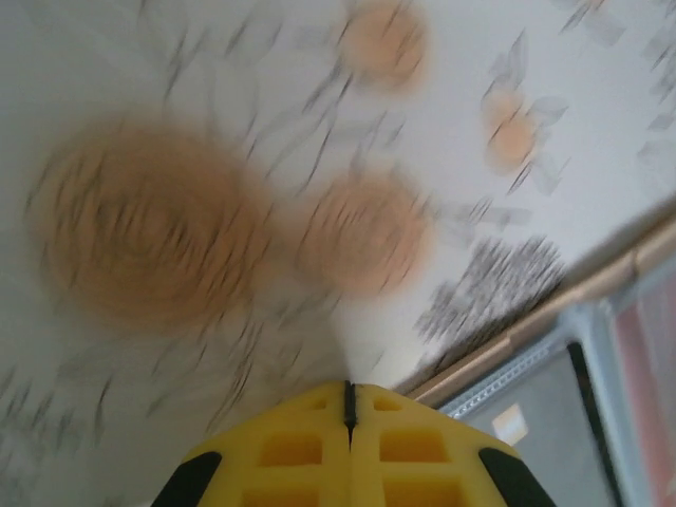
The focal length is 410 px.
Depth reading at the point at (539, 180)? 0.103 m.
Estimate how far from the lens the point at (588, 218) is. 0.111 m.
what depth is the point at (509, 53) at 0.093 m.
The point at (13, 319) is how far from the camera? 0.070 m.
